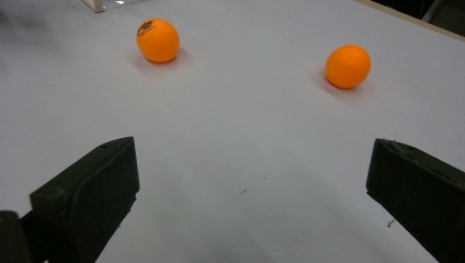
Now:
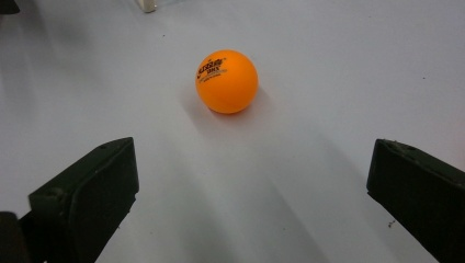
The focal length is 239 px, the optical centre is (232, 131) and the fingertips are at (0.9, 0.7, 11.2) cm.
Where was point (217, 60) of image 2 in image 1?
[149, 21]
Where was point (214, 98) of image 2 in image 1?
[149, 45]
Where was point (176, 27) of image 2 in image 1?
[121, 20]
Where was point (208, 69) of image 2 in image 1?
[144, 27]
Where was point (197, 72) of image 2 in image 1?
[137, 32]
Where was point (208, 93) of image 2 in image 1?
[145, 43]
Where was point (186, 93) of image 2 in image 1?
[130, 54]
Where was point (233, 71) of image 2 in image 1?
[159, 27]
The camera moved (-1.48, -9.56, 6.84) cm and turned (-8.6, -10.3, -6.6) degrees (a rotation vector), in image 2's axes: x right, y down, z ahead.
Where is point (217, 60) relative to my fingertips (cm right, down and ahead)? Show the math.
Same point in image 1: (149, 21)
Lens distortion: small
Corrected for the turn = (149, 21) rotated by (8.6, 10.3, 6.6) degrees = (205, -27)
Disparity in y = -27 - 60 = -87 px
Pixels from centre = -27 - 131 = -158 px
Depth = (focal length * move down - pixels from centre * move ahead) / disparity = (239 * (-9.56) - (-158) * 6.84) / (-87) = (-2284.84 - (-1080.72)) / (-87) = -1204.12 / (-87) = 13.8 cm
Right of the camera = (x - centre x) * depth / focal length = (217 - 232) * 13.8 / 239 = -0.9 cm
Down from the camera = (y - centre y) * depth / focal length = (60 - 131) * 13.8 / 239 = -4.1 cm
From the fingertips = (right, down, depth) - fingertips = (-0.9, -4.1, 13.8) - (0.9, 0.7, 11.2) = (-1.8, -4.8, 2.6) cm
Is that point where the fingertips would close? no
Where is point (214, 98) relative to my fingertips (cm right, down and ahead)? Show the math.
Same point in image 1: (149, 45)
Lens distortion: small
Corrected for the turn = (149, 45) rotated by (8.6, 10.3, 6.6) degrees = (203, 0)
Disparity in y = 0 - 98 = -98 px
Pixels from centre = 0 - 131 = -131 px
Depth = (focal length * move down - pixels from centre * move ahead) / disparity = (239 * (-9.56) - (-131) * 6.84) / (-98) = (-2284.84 - (-896.04)) / (-98) = -1388.8 / (-98) = 14.2 cm
Right of the camera = (x - centre x) * depth / focal length = (214 - 232) * 14.2 / 239 = -1.1 cm
Down from the camera = (y - centre y) * depth / focal length = (98 - 131) * 14.2 / 239 = -2.0 cm
From the fingertips = (right, down, depth) - fingertips = (-1.1, -2.0, 14.2) - (0.9, 0.7, 11.2) = (-2.0, -2.7, 3.0) cm
Is that point where the fingertips would close? no
